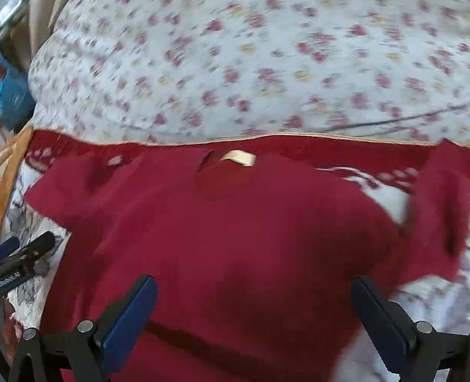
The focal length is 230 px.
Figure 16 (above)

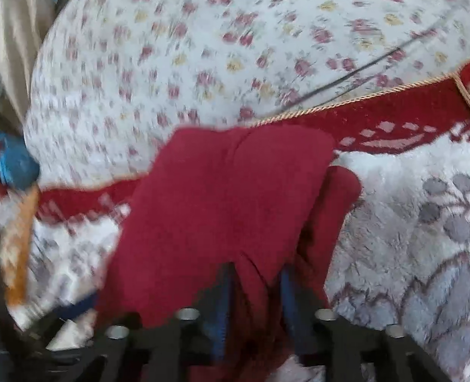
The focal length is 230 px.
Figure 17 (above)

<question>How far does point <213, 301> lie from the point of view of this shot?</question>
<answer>8.9 centimetres</answer>
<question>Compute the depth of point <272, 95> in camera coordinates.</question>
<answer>33.1 centimetres</answer>
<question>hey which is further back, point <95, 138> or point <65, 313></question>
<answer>point <95, 138></answer>
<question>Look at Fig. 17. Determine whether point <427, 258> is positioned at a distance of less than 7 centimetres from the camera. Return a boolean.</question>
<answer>false</answer>
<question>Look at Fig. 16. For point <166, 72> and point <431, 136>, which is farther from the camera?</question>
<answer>point <166, 72></answer>
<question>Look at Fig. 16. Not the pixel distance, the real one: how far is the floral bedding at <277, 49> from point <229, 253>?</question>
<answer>33.3 centimetres</answer>
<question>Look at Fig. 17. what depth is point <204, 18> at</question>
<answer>31.7 centimetres</answer>
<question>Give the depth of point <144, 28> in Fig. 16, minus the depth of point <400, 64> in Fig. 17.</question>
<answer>15.2 centimetres</answer>
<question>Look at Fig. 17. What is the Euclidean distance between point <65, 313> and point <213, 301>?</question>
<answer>20.2 centimetres</answer>
